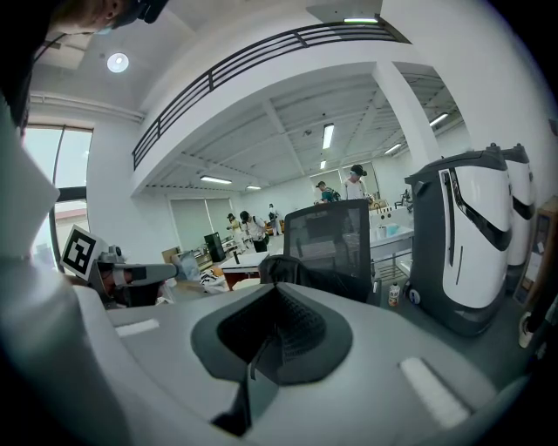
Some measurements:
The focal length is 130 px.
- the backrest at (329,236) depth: 0.6 meters.
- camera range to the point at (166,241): 3.3 meters.
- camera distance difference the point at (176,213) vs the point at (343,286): 3.3 meters.
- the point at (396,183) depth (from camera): 4.2 meters.
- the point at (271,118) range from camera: 1.7 meters.
